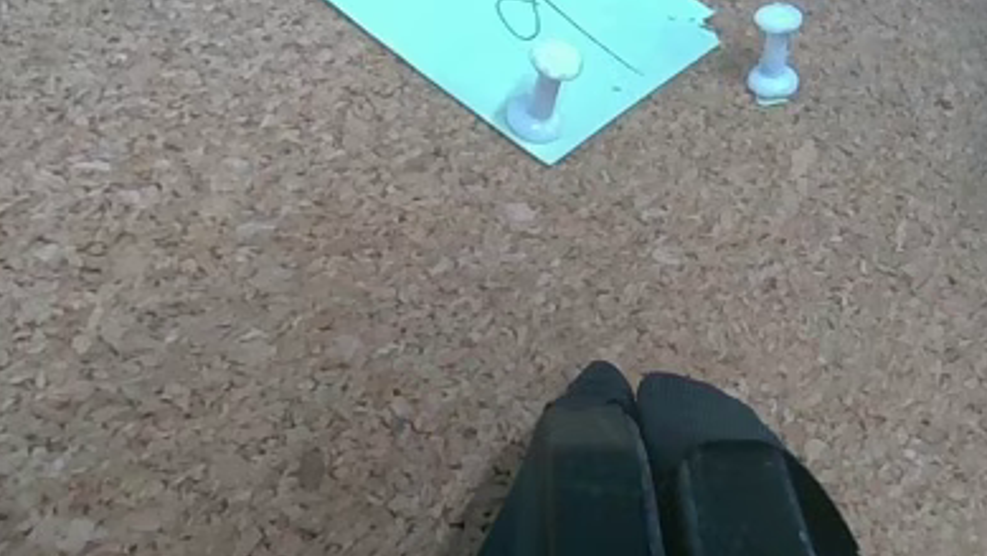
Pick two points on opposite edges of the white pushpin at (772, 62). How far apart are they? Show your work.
Actual size ≈ 1.4 cm
Edges: (771, 100), (775, 4)
Apparent size = sqrt((775 - 771)^2 + (100 - 4)^2) = 96 px
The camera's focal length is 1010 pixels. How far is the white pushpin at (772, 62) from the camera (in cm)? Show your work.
Distance from the camera = focal length * actual size / apparent size = 1010 * 1.4 / 96 = 14.7 cm
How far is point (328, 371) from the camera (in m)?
0.103
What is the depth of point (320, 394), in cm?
10.1
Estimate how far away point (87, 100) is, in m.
0.117
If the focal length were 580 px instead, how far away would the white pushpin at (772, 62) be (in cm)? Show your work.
Distance from the camera = focal length * actual size / apparent size = 580 * 1.4 / 96 = 8.5 cm
